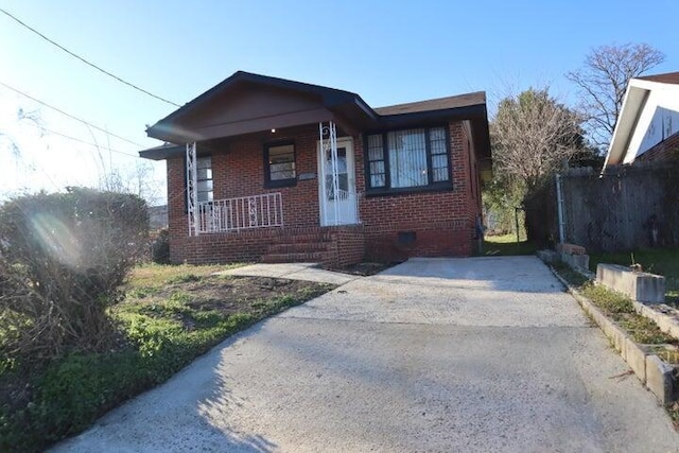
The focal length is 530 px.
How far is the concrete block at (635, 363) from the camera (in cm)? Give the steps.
Opposite edges: (627, 339), (643, 382)
Actual span ≈ 33.7 cm
Span in pixels = √((643 − 627)² + (382 − 339)²) = 46 px
Depth = focal length × actual span ÷ span in pixels = 530 × 33.7 ÷ 46 = 388.3 cm
